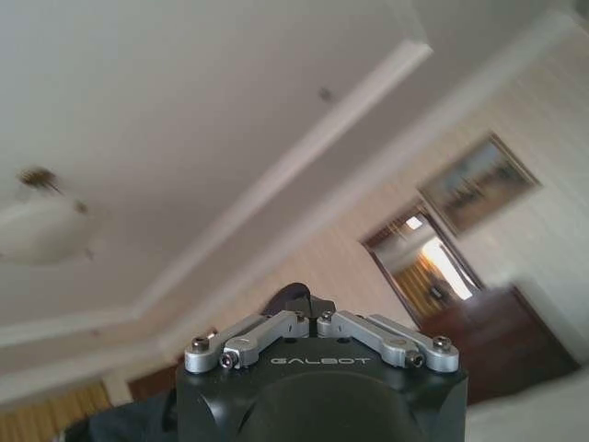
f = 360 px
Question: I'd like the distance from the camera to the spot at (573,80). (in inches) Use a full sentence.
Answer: The estimated depth of the spot at (573,80) from the camera is 98.8 inches.

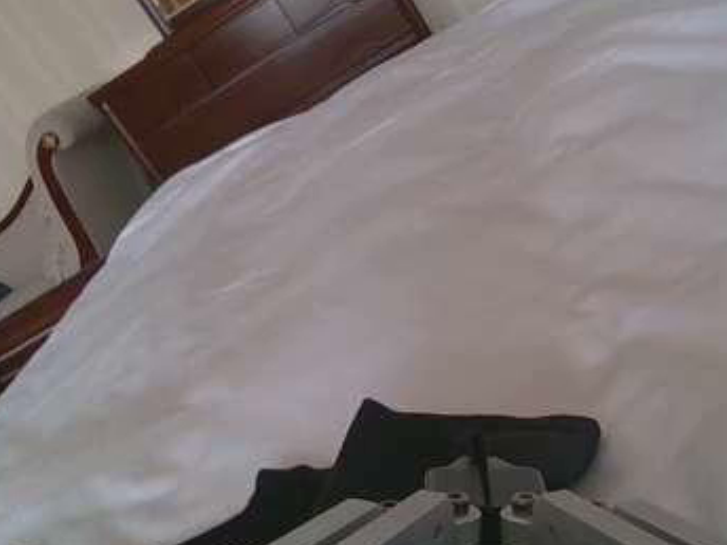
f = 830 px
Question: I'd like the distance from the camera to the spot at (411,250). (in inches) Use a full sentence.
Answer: The estimated depth of the spot at (411,250) from the camera is 23.2 inches.

